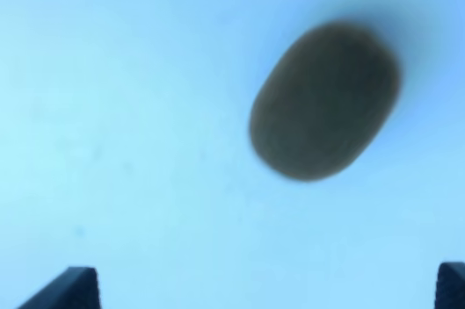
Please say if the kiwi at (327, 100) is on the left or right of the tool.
Right
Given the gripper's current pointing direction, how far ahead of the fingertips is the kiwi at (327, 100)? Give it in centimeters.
11.1 cm
